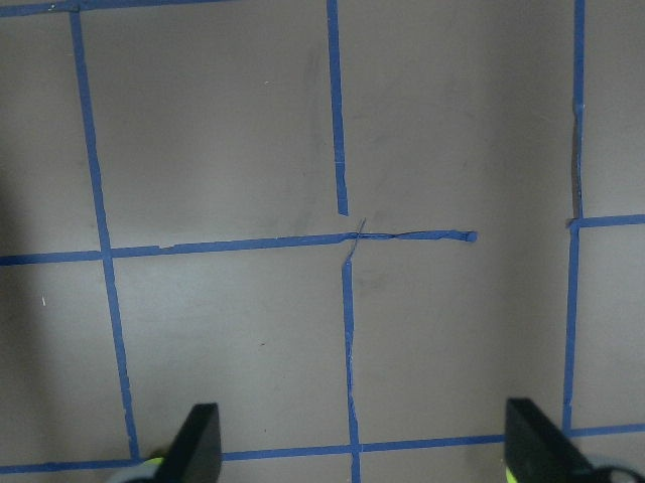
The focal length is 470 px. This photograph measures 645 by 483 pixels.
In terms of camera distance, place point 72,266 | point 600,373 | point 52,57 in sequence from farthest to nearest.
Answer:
point 600,373
point 72,266
point 52,57

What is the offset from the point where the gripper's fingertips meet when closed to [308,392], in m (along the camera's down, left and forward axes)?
(0.106, 0.028, 0.351)

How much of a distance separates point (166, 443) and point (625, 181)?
56.2 cm

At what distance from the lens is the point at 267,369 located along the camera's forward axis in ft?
1.66

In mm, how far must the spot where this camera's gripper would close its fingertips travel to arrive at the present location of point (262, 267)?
335

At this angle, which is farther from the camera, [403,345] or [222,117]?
[403,345]

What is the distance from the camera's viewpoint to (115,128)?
0.46 meters

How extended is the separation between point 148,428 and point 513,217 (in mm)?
452

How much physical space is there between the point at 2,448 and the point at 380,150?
20.68 inches

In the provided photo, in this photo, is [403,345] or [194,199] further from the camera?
[403,345]

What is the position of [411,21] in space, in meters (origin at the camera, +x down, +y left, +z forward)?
(-0.212, -0.084, 0.446)

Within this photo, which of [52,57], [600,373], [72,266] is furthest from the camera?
[600,373]

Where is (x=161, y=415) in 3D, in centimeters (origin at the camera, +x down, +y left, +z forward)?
(18.9, 17.7, 51.2)

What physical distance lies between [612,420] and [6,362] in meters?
0.67

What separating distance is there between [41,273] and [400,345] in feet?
1.25

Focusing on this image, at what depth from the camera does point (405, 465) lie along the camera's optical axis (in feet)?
1.73

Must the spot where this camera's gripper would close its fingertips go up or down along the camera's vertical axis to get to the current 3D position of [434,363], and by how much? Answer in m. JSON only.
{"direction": "down", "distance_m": 0.073}

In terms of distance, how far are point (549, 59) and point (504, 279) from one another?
0.730 ft

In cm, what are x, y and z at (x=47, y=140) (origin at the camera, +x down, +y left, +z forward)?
(-10.1, 27.1, 45.8)

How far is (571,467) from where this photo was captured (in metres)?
0.11

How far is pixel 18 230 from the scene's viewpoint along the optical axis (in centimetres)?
47.3

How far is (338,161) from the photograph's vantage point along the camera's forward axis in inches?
18.42

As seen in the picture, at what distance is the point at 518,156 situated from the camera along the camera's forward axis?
1.544ft

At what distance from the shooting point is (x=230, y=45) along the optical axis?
1.465 ft

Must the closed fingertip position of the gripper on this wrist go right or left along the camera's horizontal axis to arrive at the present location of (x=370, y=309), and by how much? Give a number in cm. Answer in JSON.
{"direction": "right", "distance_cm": 3.7}

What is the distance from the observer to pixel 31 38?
0.44 meters

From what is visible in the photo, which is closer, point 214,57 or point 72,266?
point 214,57
